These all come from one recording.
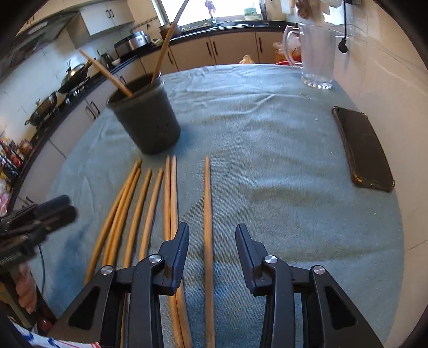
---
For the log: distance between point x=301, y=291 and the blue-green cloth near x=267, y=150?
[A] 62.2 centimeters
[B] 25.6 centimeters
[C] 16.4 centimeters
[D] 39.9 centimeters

C

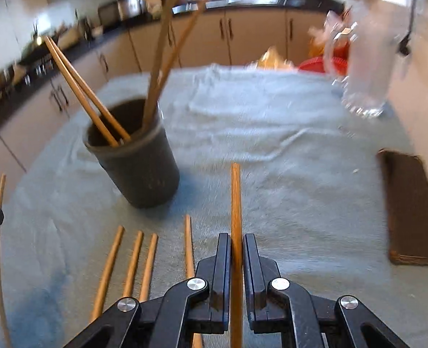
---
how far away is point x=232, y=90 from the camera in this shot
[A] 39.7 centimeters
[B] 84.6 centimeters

A

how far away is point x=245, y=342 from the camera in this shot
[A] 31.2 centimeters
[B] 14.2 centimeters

B

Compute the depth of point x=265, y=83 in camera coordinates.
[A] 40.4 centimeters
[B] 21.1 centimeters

A

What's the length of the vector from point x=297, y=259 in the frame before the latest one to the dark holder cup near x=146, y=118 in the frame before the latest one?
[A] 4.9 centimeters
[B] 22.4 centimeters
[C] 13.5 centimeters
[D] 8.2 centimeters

B

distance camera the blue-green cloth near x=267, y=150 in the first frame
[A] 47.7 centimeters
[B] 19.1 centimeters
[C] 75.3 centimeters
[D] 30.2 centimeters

B

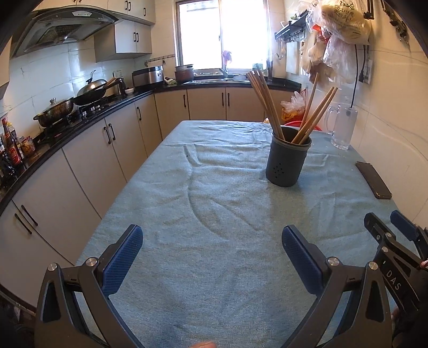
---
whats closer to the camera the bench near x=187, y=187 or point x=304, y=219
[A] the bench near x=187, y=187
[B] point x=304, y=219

B

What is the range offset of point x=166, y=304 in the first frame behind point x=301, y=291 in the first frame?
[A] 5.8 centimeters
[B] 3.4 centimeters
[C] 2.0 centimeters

A

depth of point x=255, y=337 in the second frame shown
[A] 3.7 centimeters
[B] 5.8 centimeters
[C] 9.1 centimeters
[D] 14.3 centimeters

D

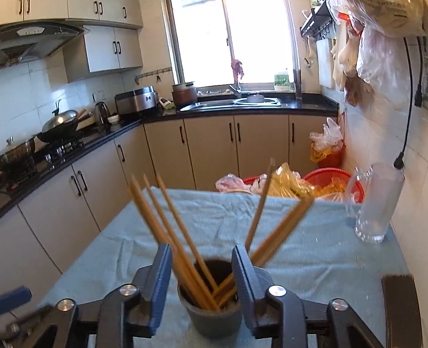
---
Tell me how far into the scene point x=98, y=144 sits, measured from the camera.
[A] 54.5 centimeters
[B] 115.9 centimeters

B

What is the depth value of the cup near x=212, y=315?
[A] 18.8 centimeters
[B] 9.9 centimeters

A

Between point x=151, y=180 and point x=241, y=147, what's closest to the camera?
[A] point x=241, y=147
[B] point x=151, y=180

A

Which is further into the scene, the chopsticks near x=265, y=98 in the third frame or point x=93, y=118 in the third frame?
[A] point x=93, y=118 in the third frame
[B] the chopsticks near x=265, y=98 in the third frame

A

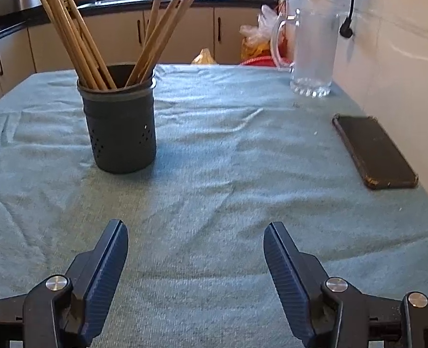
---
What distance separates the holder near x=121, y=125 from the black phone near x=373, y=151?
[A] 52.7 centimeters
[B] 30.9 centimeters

B

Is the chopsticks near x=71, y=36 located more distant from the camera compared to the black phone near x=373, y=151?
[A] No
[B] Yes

A

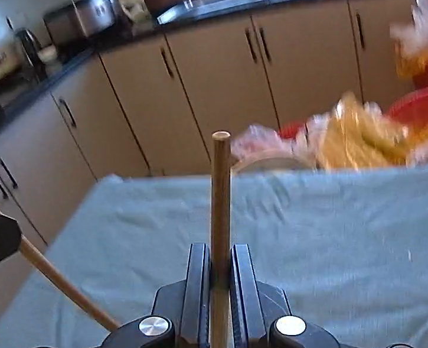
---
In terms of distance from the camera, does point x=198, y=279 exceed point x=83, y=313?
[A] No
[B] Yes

A

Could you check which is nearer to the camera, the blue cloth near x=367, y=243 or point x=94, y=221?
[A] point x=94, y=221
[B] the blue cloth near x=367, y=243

B

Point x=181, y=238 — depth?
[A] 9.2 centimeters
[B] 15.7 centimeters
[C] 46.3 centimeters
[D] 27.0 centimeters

C

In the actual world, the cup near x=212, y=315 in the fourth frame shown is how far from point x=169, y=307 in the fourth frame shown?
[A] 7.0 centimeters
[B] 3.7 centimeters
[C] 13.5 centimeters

C

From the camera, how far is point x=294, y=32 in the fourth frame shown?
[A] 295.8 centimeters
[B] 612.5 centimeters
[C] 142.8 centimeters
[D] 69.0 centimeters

C

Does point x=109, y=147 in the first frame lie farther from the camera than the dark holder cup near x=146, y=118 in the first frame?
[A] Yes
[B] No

A

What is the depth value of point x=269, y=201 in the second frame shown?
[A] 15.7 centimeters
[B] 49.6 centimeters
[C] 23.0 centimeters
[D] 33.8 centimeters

C

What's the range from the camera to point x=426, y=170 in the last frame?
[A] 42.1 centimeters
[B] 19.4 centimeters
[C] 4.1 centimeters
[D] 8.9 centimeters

A

